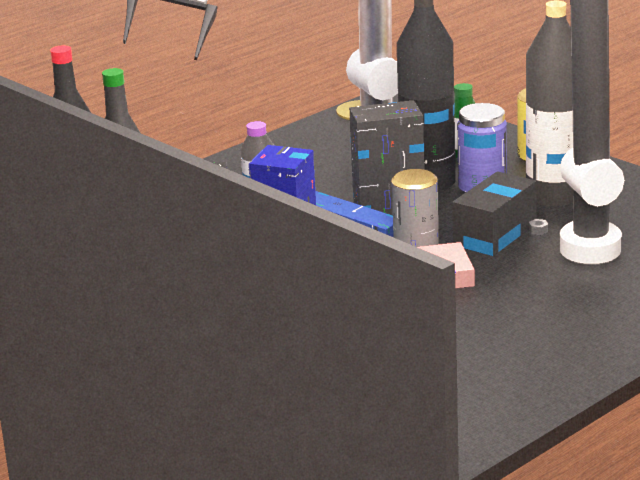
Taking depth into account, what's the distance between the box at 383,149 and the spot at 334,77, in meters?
2.8
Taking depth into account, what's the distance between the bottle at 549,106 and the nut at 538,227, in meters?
0.2
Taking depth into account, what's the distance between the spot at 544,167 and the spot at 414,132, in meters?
0.2
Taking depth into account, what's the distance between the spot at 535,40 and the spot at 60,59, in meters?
0.7
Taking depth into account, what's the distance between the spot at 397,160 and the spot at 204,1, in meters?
0.4
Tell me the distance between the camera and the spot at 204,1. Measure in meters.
2.8
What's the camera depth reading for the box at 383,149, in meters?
2.7
